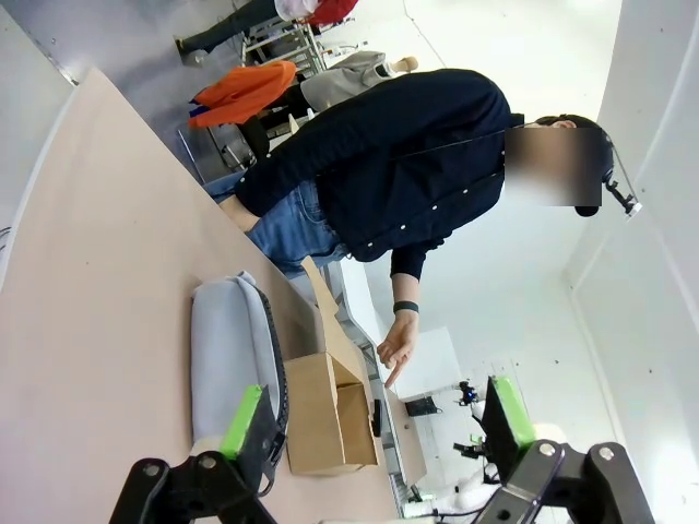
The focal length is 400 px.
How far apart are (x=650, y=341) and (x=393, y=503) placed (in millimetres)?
2213

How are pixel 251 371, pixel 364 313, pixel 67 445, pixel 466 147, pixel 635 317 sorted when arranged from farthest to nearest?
pixel 635 317 → pixel 364 313 → pixel 466 147 → pixel 251 371 → pixel 67 445

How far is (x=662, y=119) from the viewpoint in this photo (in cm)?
157.6

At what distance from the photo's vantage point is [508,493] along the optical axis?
0.072 metres

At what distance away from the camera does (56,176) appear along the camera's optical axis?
26.7cm

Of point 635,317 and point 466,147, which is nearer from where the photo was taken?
point 466,147

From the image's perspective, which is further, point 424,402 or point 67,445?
point 424,402

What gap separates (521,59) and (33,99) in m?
3.006

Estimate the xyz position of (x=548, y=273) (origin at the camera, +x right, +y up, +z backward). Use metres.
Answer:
(1.830, -0.048, -3.338)

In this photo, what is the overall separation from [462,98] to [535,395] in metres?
3.145

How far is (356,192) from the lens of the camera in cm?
82.0

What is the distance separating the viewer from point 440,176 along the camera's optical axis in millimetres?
786

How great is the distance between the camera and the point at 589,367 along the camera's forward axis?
3.039 metres

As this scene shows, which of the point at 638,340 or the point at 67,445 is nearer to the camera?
the point at 67,445

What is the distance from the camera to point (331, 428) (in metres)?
0.554

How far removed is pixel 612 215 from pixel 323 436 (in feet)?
8.690

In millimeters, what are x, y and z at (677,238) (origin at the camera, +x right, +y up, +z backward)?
(1834, 166, -1672)

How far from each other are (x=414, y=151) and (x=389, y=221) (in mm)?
166

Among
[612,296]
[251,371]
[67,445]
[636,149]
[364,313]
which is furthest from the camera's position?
[612,296]

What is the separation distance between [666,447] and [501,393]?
3.112 meters

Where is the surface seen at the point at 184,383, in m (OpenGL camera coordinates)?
(-0.172, -0.120, -0.376)

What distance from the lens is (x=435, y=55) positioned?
279.0 centimetres

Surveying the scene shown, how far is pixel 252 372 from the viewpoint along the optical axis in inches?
15.32
